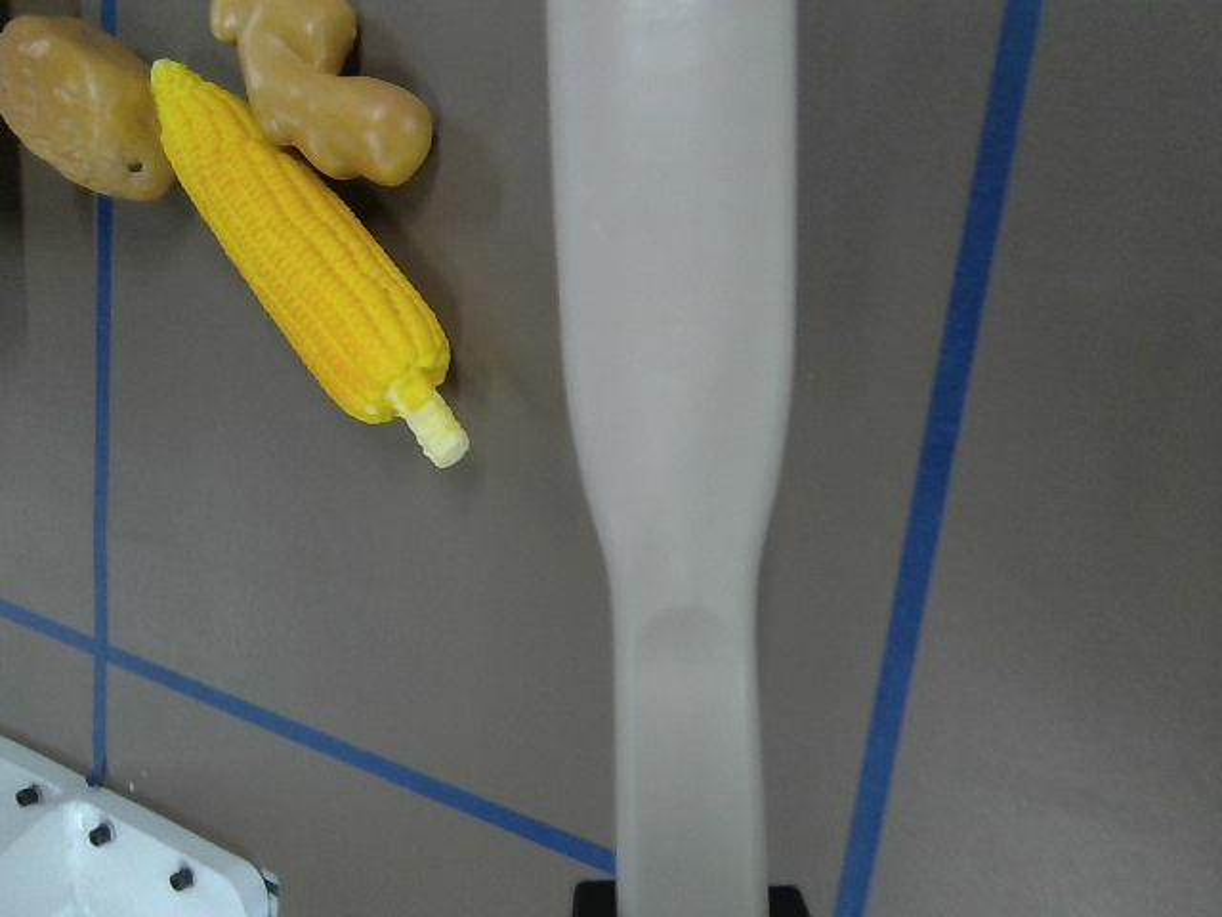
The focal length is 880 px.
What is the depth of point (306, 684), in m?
0.410
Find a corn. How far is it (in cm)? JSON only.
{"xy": [333, 291], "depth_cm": 31.9}
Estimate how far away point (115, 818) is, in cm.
46.3
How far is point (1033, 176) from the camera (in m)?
0.257
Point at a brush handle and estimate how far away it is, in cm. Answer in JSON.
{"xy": [673, 90], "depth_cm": 11.2}
